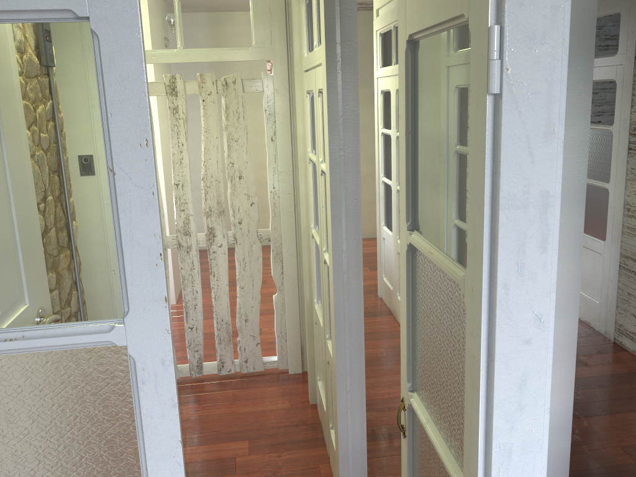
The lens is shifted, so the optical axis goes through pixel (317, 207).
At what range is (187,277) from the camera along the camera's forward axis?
376 centimetres

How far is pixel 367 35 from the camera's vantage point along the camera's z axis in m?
7.05

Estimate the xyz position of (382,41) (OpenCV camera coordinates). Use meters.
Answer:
(0.56, -1.45, 4.80)

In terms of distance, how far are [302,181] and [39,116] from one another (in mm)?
2493

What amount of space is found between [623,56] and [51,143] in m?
4.18

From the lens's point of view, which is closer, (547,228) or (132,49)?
(132,49)

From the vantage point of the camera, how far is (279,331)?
154 inches

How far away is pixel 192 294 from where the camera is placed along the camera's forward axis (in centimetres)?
379

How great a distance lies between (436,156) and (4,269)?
0.81m

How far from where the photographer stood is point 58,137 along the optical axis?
0.79 meters

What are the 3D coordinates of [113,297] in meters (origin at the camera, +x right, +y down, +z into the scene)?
(-0.31, 0.14, 0.84)

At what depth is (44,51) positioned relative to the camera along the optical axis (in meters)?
0.76

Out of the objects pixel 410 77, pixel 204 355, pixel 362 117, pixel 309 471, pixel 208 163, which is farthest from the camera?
pixel 362 117

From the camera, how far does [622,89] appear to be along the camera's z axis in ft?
13.0

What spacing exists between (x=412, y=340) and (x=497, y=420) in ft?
1.55

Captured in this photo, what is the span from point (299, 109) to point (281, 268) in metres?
1.20

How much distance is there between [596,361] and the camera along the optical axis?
396 cm

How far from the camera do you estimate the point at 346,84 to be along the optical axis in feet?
6.53

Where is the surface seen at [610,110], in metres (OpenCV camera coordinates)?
(2.20, -0.73, 4.13)

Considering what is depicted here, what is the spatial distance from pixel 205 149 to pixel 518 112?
2.97 metres

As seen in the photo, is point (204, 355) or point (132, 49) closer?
point (132, 49)

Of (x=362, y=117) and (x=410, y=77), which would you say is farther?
(x=362, y=117)

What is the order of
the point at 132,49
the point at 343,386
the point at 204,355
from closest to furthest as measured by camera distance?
the point at 132,49
the point at 343,386
the point at 204,355
